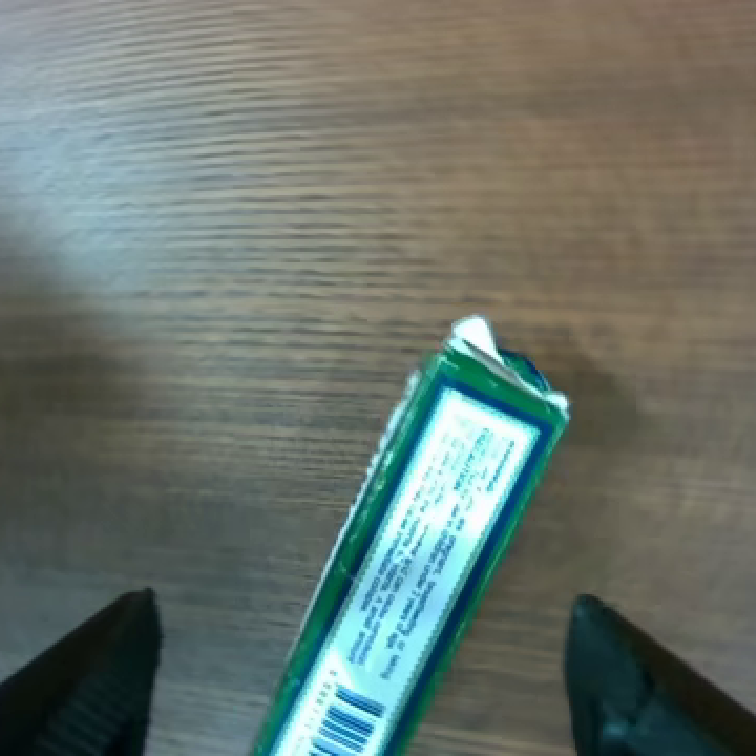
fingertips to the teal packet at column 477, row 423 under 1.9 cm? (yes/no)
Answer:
no
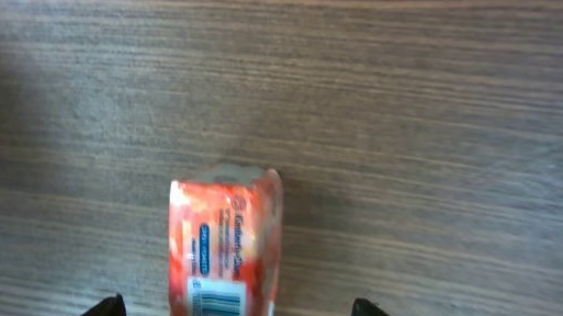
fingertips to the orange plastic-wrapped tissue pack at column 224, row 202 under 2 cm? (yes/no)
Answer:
no
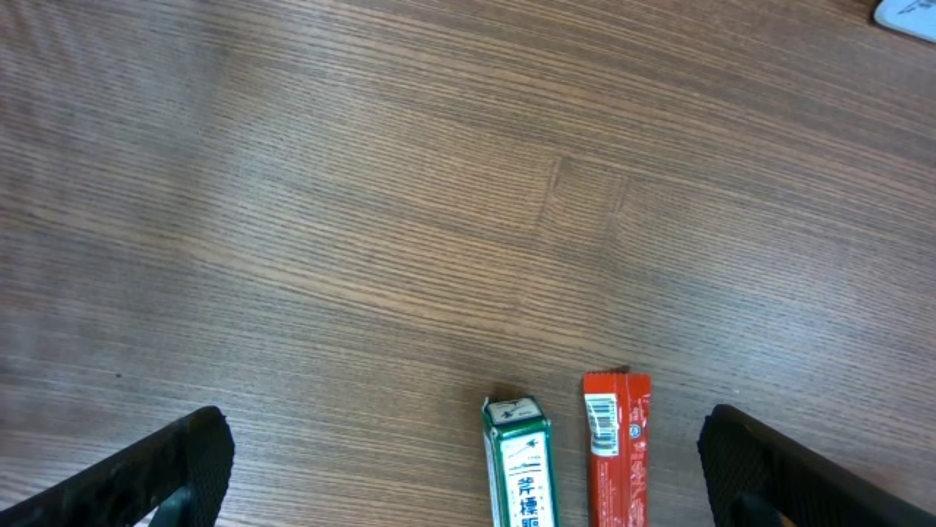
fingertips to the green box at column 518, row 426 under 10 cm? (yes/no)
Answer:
no
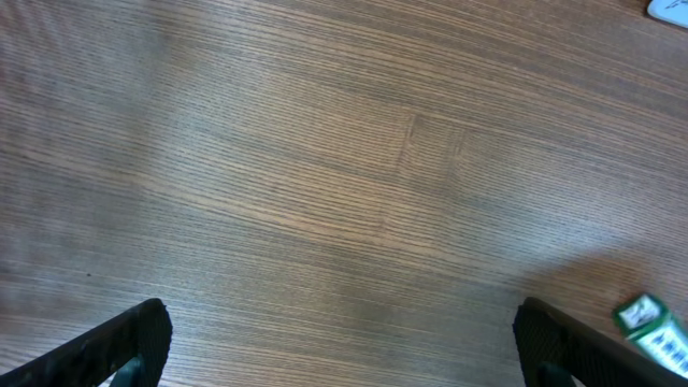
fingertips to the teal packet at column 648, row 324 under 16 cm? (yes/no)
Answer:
no
